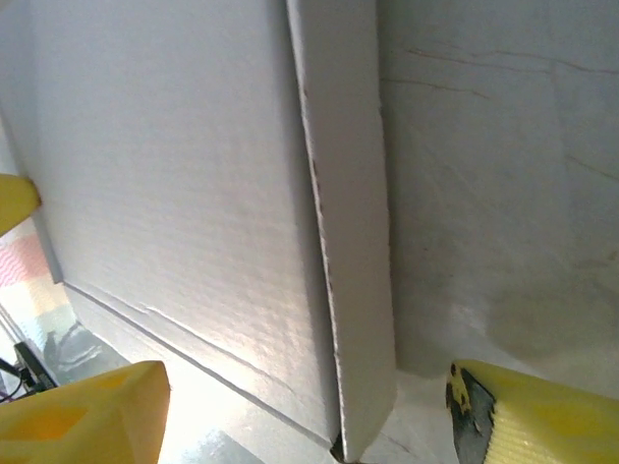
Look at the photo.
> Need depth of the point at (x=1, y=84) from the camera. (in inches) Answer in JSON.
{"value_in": 7.6}
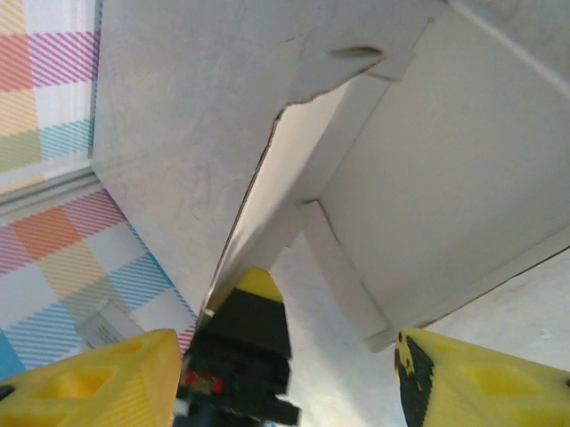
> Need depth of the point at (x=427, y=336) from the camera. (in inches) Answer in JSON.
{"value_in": 3.3}
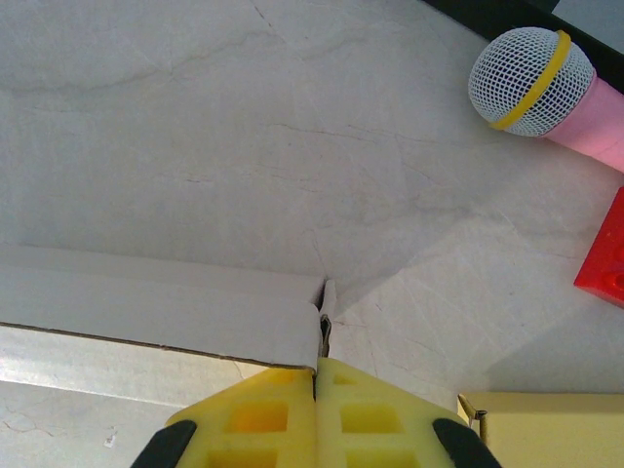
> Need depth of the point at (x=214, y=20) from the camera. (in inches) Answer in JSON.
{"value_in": 9.6}
